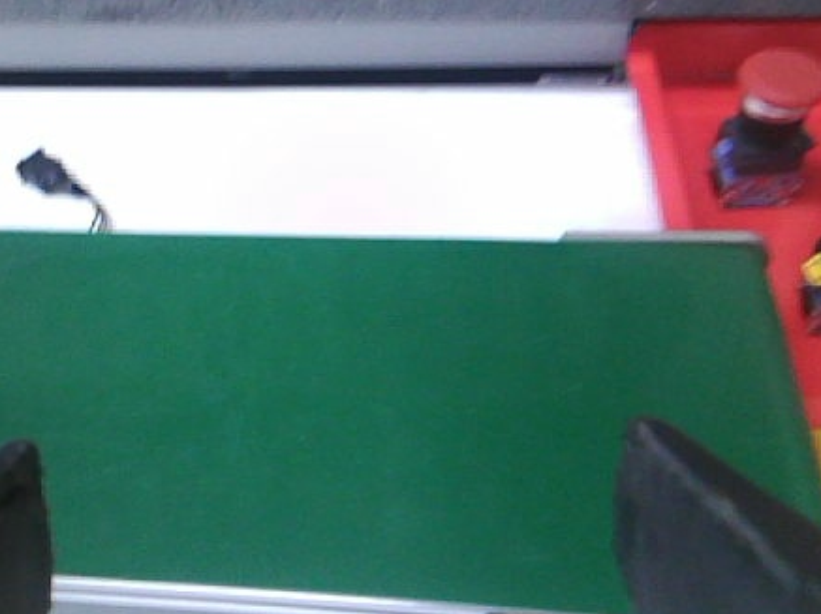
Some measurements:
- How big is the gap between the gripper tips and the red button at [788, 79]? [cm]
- 37.3 centimetres
